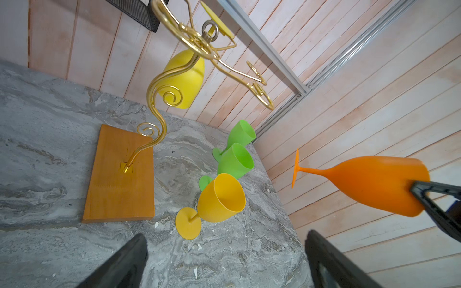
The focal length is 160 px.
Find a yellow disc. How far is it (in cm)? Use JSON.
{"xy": [188, 229], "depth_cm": 39.2}
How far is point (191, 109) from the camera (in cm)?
66.0
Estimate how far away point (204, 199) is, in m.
0.314
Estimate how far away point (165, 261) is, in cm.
32.7
